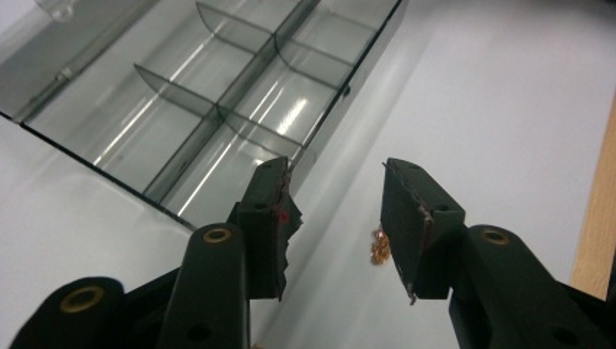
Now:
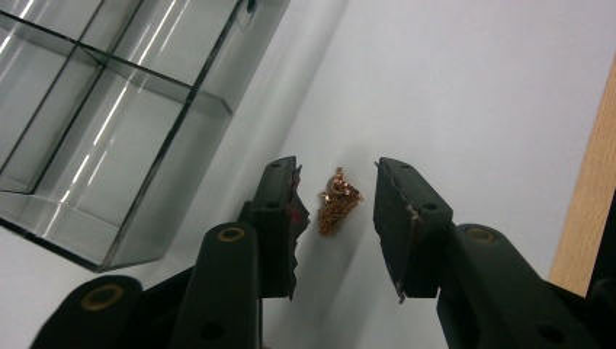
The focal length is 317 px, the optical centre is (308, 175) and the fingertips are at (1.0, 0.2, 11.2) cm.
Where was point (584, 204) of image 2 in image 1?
[588, 268]
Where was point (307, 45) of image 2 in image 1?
[369, 121]
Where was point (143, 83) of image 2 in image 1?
[248, 136]
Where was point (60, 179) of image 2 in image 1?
[173, 198]
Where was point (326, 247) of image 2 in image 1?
[374, 274]
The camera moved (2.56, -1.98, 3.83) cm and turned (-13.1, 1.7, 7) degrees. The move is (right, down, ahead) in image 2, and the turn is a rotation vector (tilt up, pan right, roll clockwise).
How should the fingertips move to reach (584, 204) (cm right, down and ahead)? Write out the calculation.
In image 1: (588, 268)
Lens distortion: small
Corrected for the turn = (588, 268) rotated by (13.1, -1.7, -7) degrees = (569, 160)
Parallax in y = 160 - 204 = -44 px
Pixels from centre = 160 - 175 = -15 px
Depth = (focal length × move down - pixels from centre × move ahead) / parallax = (317 × (-1.98) - (-15) × 3.83) / (-44) = (-627.66 - (-57.45)) / (-44) = -570.21 / (-44) = 13.0 cm
Right of the camera ≈ 11.5 cm
Down from the camera ≈ 1.2 cm
From the fingertips = (right, down, depth) - fingertips = (11.5, 1.2, 13.0) - (1.0, 0.2, 11.2) = (10.5, 1.0, 1.8) cm
Between the fingers? no
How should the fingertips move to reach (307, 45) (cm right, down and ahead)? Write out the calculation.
In image 1: (369, 121)
Lens distortion: small
Corrected for the turn = (369, 121) rotated by (13.1, -1.7, -7) degrees = (351, 35)
Parallax in x = 351 - 307 = 44 px
Pixels from centre = 351 - 308 = 43 px
Depth = (focal length × move right - pixels from centre × move ahead) / parallax = (317 × 2.56 - 43 × 3.83) / 44 = (811.52 - 164.69) / 44 = 646.83 / 44 = 14.7 cm
Right of the camera = (x - centre x) × depth / focal length = (307 - 308) × 14.7 / 317 = 0.0 cm
Down from the camera = (y - centre y) × depth / focal length = (45 - 175) × 14.7 / 317 = -6.0 cm
From the fingertips = (right, down, depth) - fingertips = (0.0, -6.0, 14.7) - (1.0, 0.2, 11.2) = (-1.0, -6.2, 3.5) cm
Between the fingers? no
